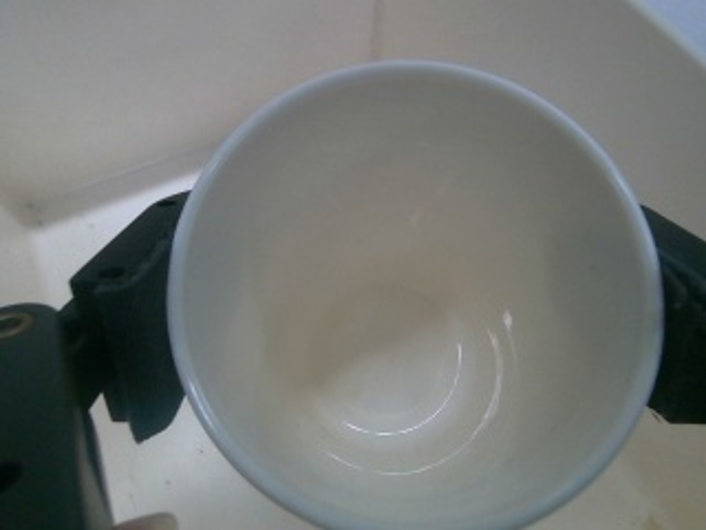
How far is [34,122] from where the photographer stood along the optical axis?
22.0 cm

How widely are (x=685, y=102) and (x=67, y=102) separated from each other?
0.24 meters

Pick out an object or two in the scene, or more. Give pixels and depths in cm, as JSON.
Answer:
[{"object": "white cup", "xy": [413, 274], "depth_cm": 13.1}]

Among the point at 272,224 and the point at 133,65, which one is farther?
the point at 133,65

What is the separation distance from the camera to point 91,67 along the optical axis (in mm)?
213

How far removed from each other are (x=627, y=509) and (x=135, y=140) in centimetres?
28.8

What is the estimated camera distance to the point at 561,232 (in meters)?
0.09

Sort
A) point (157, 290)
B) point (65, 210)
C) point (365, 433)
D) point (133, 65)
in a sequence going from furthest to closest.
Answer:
point (65, 210)
point (133, 65)
point (365, 433)
point (157, 290)

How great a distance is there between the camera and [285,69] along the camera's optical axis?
0.850 feet

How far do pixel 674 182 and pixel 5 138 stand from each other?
267 mm

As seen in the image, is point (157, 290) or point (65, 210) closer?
point (157, 290)

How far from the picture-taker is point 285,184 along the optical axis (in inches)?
3.78

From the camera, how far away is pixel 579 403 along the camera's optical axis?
85 millimetres

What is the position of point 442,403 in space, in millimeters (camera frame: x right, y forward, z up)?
(22, 119, -34)

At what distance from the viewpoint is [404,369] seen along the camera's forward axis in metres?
0.13

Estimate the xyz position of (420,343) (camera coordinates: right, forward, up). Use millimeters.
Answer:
(18, 129, -21)

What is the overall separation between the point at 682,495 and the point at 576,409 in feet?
0.48

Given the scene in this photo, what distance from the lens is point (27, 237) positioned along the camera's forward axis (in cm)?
24.2
